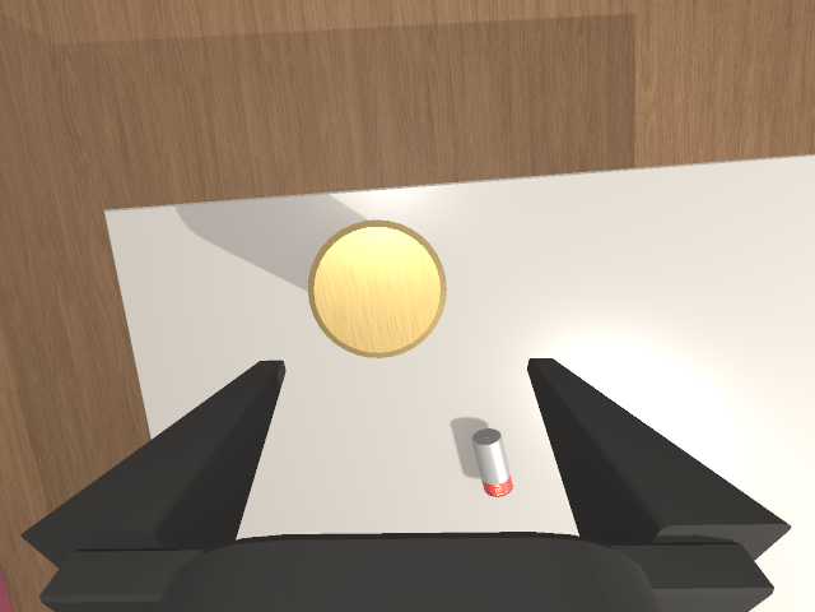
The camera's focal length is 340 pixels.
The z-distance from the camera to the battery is 28.5 centimetres.
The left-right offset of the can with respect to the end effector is 1.5 centimetres left.
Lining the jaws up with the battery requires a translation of 7.3 centimetres right and 19.6 centimetres down.
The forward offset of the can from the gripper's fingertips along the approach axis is 8.1 centimetres.
